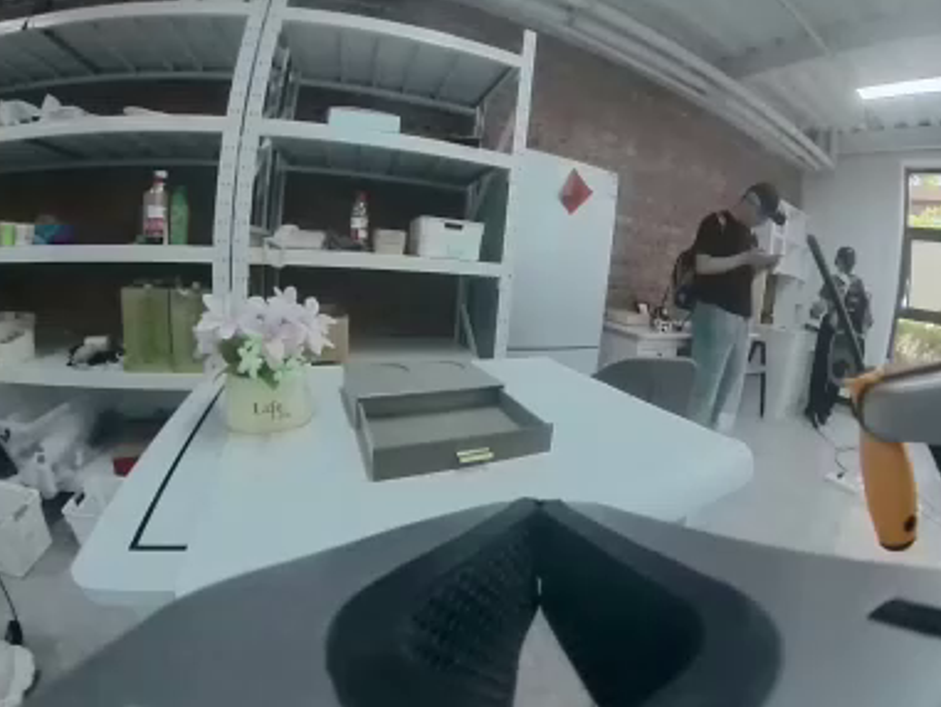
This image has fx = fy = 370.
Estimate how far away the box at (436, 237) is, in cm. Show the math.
Physical span ≈ 25.6 cm
Edges: (411, 235), (480, 242)
Span in the image = √((480 − 411)² + (242 − 235)²) = 69 px
Distance = focal length × physical span ÷ span in the image = 370 × 25.6 ÷ 69 = 137.3 cm
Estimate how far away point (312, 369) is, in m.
0.716
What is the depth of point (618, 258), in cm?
252.7
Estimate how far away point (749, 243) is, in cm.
194.3
